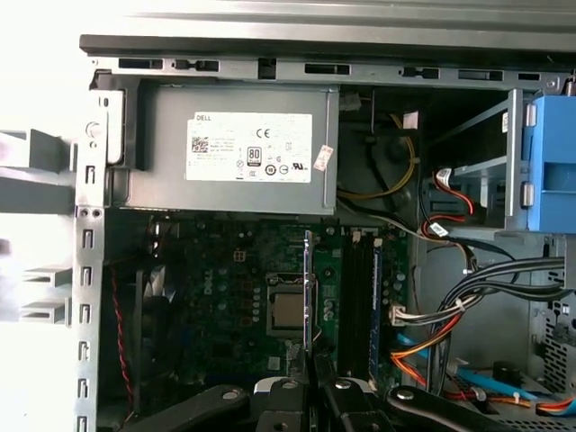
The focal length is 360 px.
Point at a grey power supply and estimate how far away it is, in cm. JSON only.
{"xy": [234, 148], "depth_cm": 22.1}
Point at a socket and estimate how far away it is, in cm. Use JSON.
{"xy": [288, 310], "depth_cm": 35.7}
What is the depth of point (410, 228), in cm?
35.1
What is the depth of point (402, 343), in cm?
33.3
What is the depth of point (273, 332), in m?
0.359
